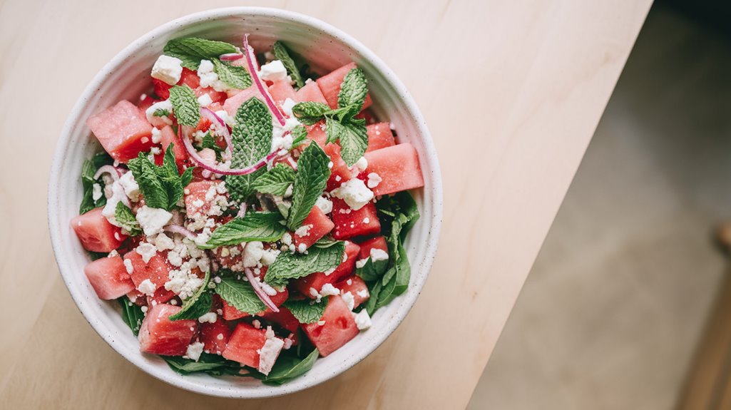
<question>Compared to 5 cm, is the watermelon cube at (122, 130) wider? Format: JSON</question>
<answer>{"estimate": false}</answer>
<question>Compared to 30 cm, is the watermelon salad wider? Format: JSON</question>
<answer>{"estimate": false}</answer>
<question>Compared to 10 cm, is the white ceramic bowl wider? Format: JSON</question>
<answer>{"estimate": true}</answer>
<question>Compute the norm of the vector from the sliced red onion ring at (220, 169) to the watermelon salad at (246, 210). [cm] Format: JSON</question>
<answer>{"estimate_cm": 3}</answer>
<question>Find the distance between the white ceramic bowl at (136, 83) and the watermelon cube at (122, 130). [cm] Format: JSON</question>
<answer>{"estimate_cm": 3}</answer>
